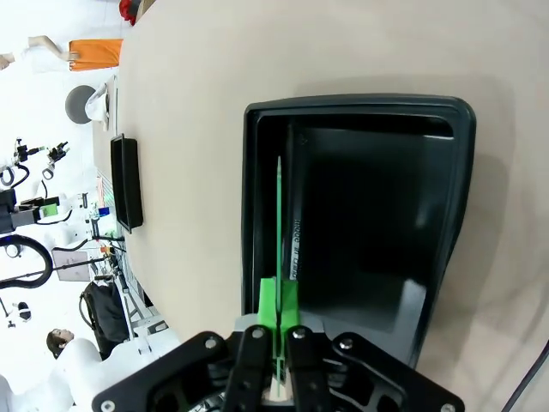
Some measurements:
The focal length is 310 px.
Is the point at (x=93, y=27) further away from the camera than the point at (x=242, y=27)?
Yes.
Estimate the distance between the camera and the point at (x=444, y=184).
It's about 0.127 metres away.
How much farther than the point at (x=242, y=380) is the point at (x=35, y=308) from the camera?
About 2.271 metres.
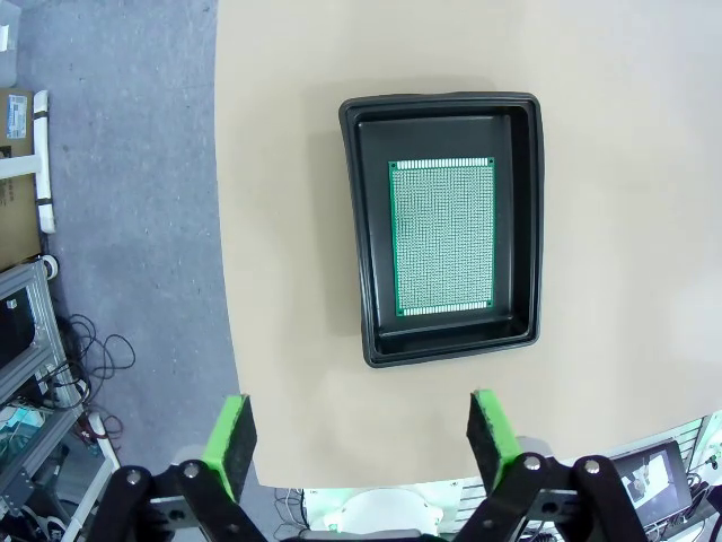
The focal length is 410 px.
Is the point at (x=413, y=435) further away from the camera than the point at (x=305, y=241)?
Yes.
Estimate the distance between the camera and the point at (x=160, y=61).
It's about 0.991 metres away.
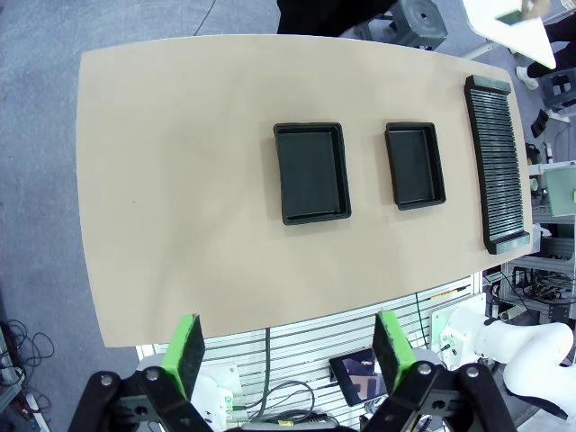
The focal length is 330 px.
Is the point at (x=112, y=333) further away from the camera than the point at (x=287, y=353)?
No.
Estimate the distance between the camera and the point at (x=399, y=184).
It's about 0.662 metres away.
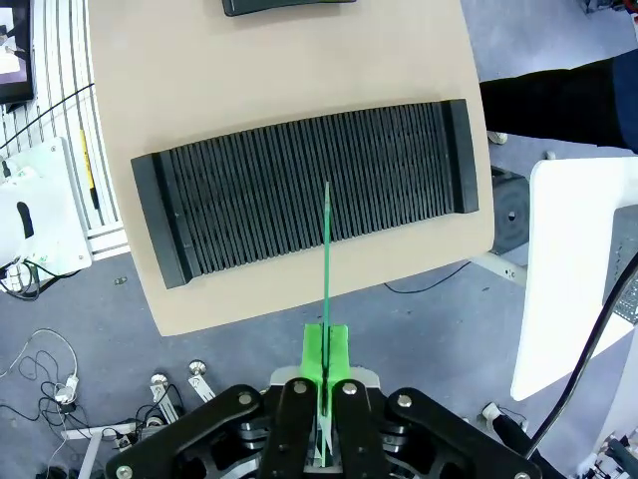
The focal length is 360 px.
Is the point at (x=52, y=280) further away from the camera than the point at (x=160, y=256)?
Yes.
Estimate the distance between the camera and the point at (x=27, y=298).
It's about 0.530 metres away.
